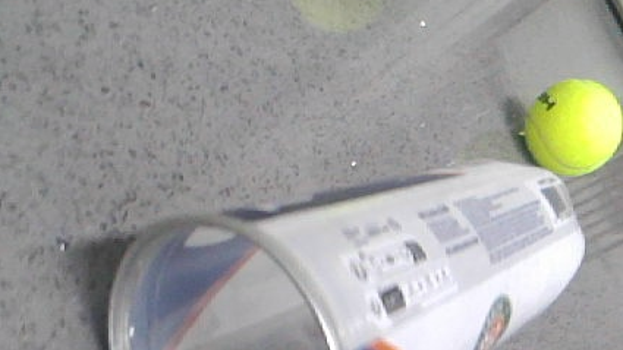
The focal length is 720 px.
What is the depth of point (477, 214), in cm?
23.9
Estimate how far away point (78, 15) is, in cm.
24.1
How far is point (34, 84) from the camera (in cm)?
21.7
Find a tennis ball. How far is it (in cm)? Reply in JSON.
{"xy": [573, 125], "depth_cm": 47.5}
